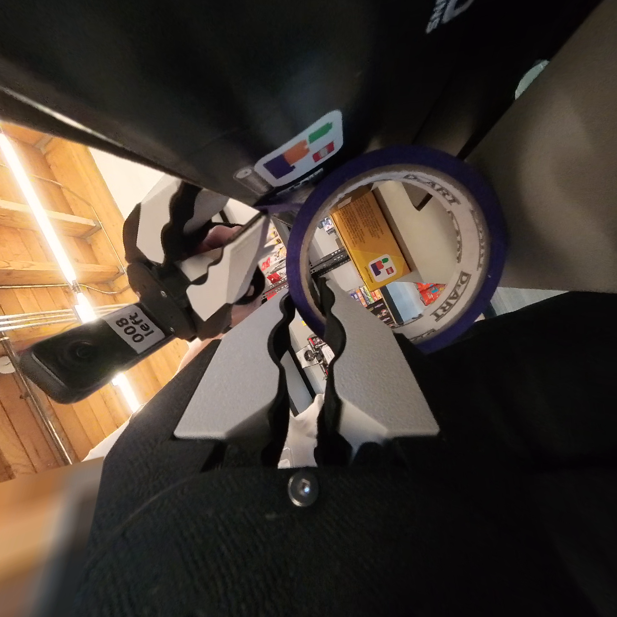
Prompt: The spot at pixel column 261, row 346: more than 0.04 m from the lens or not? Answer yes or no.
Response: Yes

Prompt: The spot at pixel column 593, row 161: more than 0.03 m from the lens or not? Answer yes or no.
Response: Yes

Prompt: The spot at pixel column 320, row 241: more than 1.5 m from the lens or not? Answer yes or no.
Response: Yes

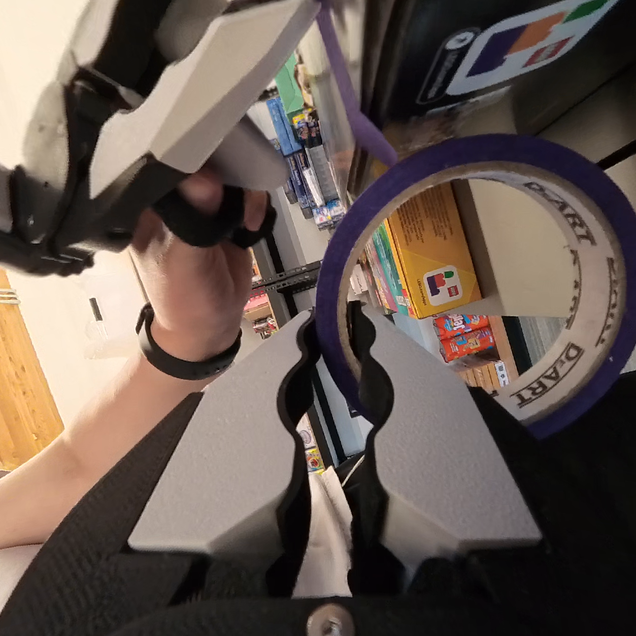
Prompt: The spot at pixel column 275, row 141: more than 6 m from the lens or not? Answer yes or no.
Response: No

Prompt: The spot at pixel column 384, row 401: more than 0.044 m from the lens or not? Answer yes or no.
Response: Yes

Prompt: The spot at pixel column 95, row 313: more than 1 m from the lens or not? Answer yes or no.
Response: Yes

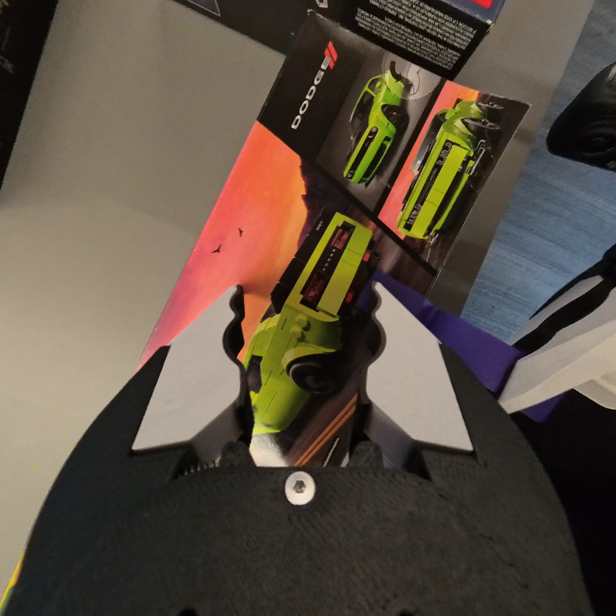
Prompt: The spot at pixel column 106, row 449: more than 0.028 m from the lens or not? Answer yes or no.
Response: Yes

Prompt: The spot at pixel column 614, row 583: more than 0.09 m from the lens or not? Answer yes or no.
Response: Yes

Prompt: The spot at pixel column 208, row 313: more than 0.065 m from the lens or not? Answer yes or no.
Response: Yes

